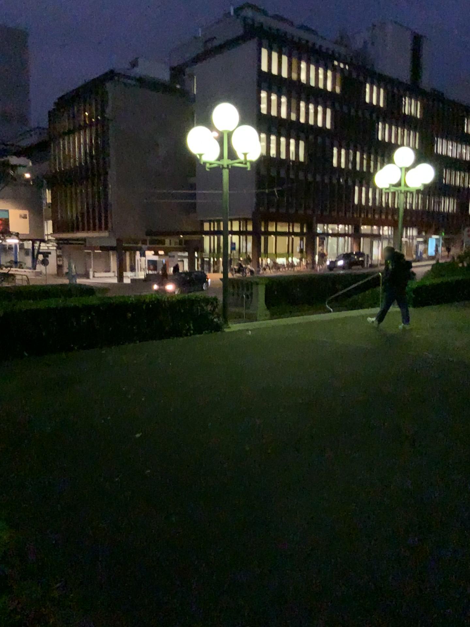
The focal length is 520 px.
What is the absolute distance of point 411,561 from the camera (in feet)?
8.74

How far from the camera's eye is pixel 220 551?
2.75 metres

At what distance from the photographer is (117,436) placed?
4387 mm

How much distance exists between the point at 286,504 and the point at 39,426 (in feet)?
8.14

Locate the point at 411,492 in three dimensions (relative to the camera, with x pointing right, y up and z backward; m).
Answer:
(1.16, -1.22, -3.40)

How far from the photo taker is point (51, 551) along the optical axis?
2740 millimetres

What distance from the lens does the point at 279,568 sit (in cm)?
260

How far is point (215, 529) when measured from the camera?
2.96 meters

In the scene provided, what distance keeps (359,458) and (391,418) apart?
1.04 metres

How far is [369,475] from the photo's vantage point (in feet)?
12.0

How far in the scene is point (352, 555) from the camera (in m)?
2.70

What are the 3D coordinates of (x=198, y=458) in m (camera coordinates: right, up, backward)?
(-0.27, -1.15, -3.95)

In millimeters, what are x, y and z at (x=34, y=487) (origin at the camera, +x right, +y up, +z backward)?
(-1337, -1209, -3477)

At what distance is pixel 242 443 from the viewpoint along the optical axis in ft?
13.9
